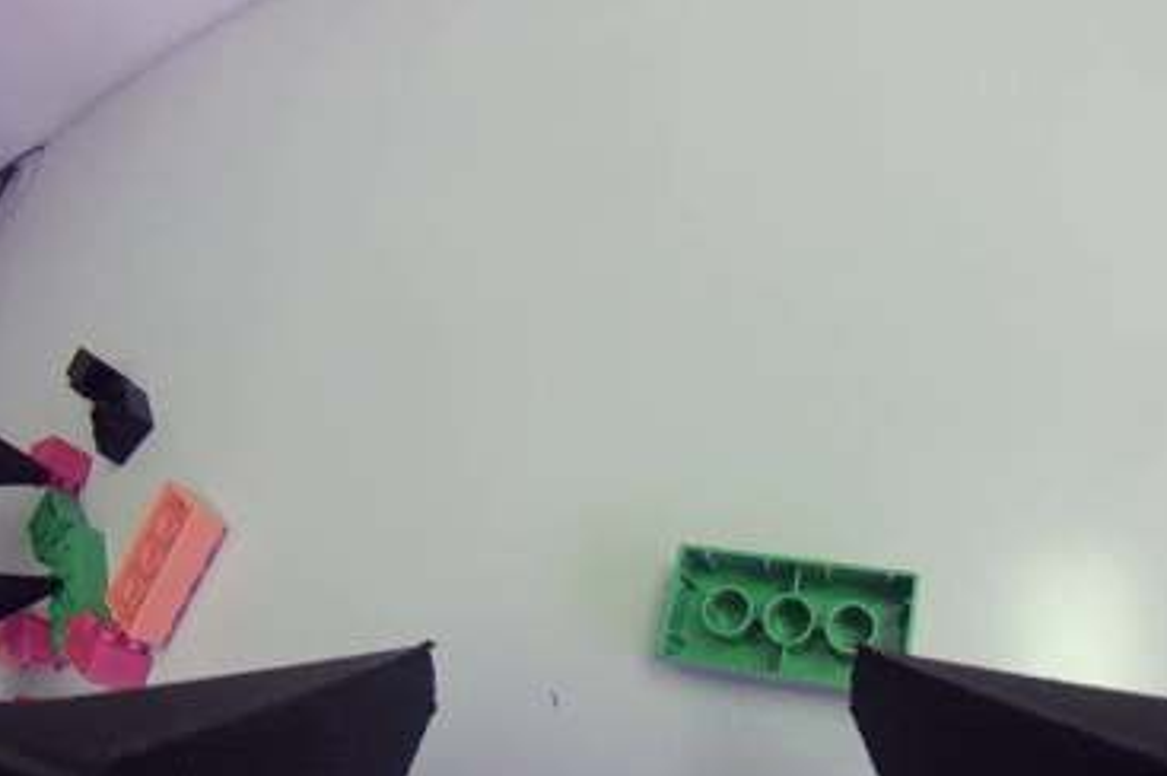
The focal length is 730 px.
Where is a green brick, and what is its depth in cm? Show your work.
Pixel: (777, 615)
Edge pixels: (668, 604), (908, 634)
Apparent size = sqrt((908 - 668)^2 + (634 - 604)^2) = 242 px
Real size: about 6.3 cm
Depth = focal length * real size / apparent size = 730 * 6.3 / 242 = 19.0 cm
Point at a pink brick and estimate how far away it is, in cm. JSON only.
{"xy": [182, 529], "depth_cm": 24.5}
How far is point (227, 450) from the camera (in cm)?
28.4
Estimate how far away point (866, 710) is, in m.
0.109
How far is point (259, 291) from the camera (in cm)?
32.1
